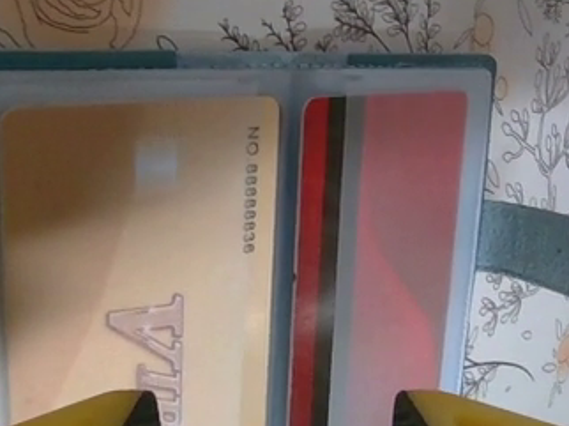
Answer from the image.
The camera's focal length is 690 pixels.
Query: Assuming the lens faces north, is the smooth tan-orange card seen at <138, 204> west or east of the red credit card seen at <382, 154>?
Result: West
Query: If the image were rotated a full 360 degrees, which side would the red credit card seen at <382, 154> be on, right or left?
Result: Right
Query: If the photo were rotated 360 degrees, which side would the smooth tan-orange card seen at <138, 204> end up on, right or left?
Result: Left
